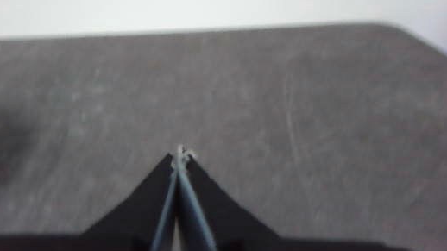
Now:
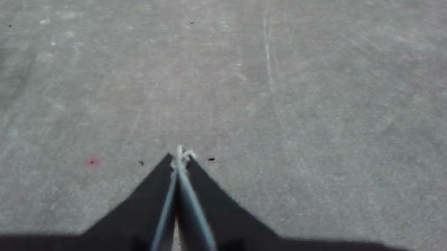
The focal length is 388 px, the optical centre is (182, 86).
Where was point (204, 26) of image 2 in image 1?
[225, 96]
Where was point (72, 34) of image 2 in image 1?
[102, 107]
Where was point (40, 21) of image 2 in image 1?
[71, 97]
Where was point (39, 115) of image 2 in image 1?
[71, 189]
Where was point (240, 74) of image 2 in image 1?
[263, 144]
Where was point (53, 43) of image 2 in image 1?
[83, 117]
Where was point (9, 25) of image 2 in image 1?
[43, 101]
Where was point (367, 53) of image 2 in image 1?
[388, 119]
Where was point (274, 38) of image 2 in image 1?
[295, 106]
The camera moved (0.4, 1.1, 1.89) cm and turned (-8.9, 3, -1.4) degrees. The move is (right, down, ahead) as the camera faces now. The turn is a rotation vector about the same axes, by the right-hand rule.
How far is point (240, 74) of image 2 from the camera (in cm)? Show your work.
Match in image 1: (263, 144)
Lens distortion: small
Without the rotation = (263, 144) rotated by (8.9, -3, 1.4) degrees = (241, 85)
Shift in y = 85 - 74 = 11 px
Pixels from centre = 85 - 86 = -1 px
Depth = (focal length * move down - pixels from centre * move ahead) / shift = (388 * 1.1 - (-1) * 1.89) / 11 = (426.8 - (-1.89)) / 11 = 428.69 / 11 = 39.0 cm
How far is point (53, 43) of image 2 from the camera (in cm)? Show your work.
Match in image 1: (83, 117)
Lens distortion: small
Without the rotation = (83, 117) rotated by (8.9, -3, 1.4) degrees = (61, 54)
Shift in y = 54 - 43 = 11 px
Pixels from centre = 54 - 86 = -32 px
Depth = (focal length * move down - pixels from centre * move ahead) / shift = (388 * 1.1 - (-32) * 1.89) / 11 = (426.8 - (-60.48)) / 11 = 487.28 / 11 = 44.3 cm
